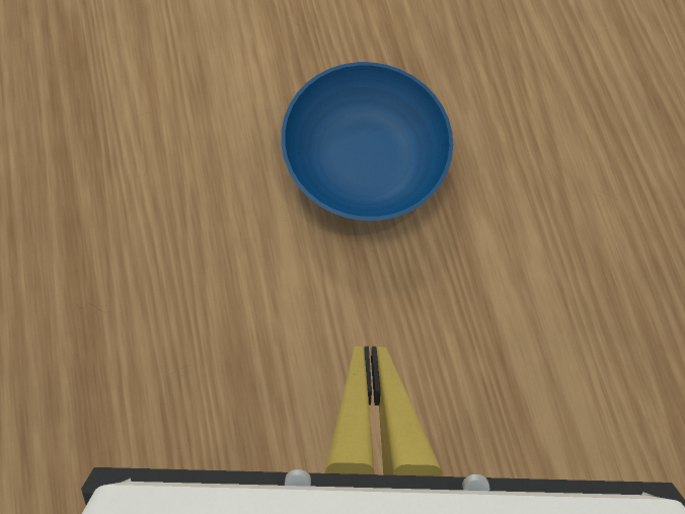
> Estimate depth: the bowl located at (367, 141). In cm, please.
37.1
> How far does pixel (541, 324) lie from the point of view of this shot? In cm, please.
34.9
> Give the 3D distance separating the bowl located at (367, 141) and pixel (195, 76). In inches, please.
6.0
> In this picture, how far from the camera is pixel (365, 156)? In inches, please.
14.5
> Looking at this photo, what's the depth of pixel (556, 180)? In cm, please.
37.6
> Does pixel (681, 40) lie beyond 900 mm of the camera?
No
